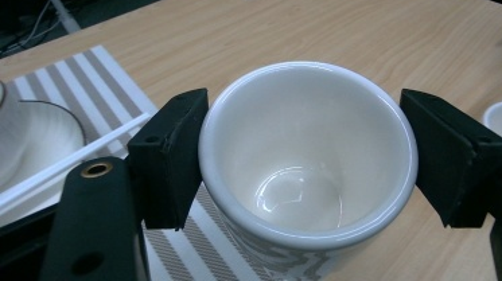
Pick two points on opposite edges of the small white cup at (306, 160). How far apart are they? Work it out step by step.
Actual size ≈ 6.5 cm
Edges: (241, 78), (367, 237)
Size in pixels = √((367 - 241)² + (237 - 78)²) = 203 px
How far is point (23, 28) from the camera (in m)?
1.766
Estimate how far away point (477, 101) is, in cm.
31.3
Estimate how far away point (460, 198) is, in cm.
7.7
